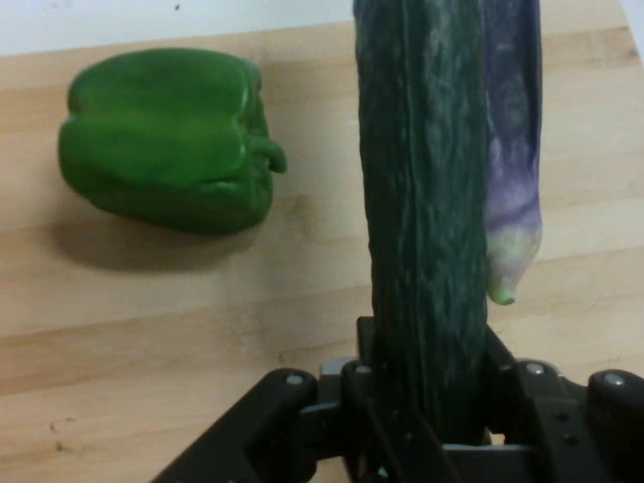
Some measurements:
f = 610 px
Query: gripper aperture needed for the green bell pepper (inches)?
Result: 3.4
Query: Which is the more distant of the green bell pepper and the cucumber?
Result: green bell pepper
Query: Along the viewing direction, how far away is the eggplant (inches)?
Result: 9.9
